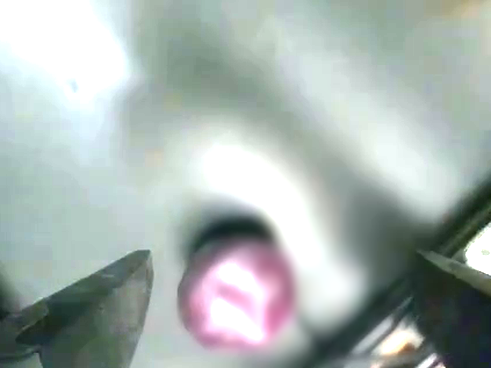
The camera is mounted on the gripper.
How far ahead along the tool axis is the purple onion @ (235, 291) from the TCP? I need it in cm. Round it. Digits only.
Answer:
7
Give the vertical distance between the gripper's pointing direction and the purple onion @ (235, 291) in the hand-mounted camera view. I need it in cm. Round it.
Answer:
down 5
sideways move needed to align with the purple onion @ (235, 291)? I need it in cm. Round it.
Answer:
left 2
